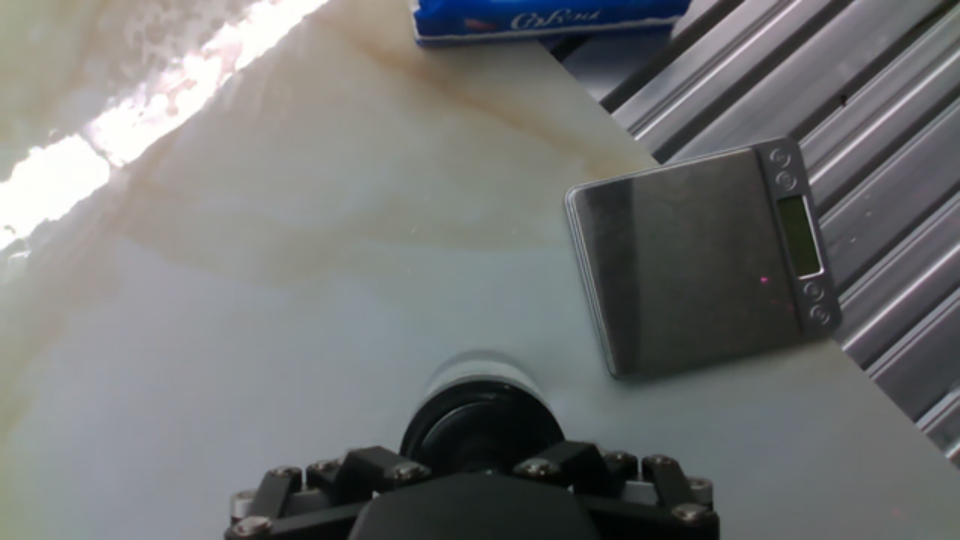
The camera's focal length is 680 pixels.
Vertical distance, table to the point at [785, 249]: 16mm
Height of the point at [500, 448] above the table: 138mm
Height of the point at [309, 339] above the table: 0mm
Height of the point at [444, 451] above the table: 141mm
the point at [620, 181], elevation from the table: 15mm
